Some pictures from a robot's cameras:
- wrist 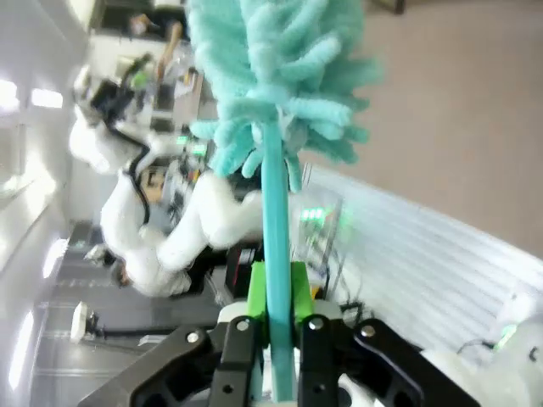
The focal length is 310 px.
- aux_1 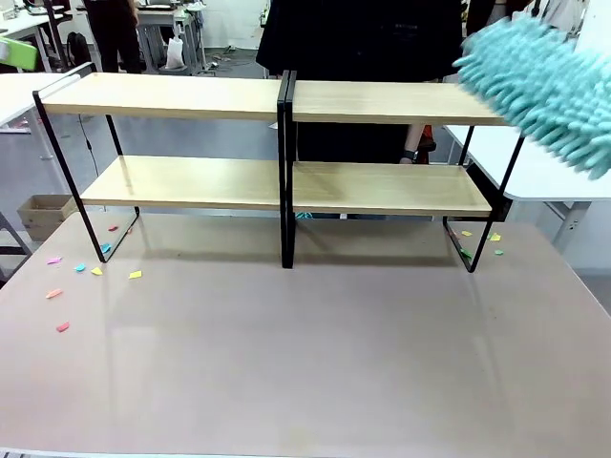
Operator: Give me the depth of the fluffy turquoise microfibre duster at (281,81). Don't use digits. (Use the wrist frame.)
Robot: eleven centimetres
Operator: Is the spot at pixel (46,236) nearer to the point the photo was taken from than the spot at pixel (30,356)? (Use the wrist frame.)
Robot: nope
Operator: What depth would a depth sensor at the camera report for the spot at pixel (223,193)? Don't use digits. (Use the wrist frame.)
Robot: eighty-seven centimetres
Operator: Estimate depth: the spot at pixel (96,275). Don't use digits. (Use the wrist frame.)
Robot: four hundred twenty-one centimetres
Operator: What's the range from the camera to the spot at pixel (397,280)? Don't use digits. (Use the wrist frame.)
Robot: seventy-two centimetres
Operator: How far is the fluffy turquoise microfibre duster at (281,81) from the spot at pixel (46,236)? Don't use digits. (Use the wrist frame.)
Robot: five hundred eighteen centimetres
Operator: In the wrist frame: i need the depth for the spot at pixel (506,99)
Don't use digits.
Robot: thirty-five centimetres
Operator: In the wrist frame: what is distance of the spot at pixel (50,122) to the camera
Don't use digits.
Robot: three hundred seventy-two centimetres
